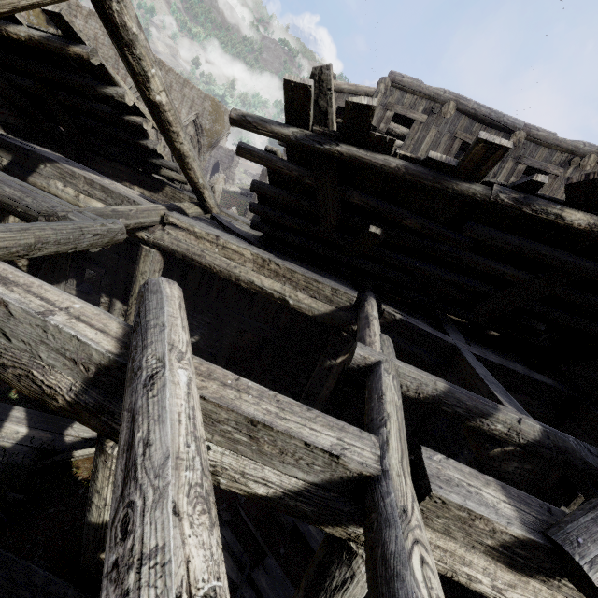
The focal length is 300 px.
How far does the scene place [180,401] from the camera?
1724mm

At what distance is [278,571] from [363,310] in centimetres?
503

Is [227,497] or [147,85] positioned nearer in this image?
[147,85]

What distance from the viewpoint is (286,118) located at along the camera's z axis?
4.13 meters

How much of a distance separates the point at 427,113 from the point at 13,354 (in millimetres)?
11467

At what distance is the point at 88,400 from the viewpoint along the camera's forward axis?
248 centimetres

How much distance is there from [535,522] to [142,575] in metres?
2.94

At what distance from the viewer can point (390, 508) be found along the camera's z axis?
2.03 metres

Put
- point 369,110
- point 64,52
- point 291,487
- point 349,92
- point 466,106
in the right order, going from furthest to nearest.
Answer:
point 349,92 > point 466,106 > point 64,52 > point 369,110 > point 291,487

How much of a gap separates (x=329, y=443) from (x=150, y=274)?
5938 mm

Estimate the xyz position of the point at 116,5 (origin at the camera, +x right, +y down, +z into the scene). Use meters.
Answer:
(-2.13, -3.43, 3.49)

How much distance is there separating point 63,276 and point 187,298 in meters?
3.28

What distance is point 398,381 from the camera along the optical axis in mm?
3682

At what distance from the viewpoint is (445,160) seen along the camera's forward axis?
149 inches

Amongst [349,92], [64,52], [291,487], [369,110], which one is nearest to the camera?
[291,487]

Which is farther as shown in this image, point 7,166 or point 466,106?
point 466,106

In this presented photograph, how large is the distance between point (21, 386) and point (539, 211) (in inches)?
229

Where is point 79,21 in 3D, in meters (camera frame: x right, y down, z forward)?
(-8.18, -10.34, 11.16)

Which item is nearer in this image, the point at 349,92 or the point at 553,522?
the point at 553,522

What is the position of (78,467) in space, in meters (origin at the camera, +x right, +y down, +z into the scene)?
(-4.64, 3.55, 6.30)

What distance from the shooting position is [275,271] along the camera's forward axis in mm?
6148

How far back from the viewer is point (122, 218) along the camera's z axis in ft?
17.4

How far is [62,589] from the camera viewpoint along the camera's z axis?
3.21 meters
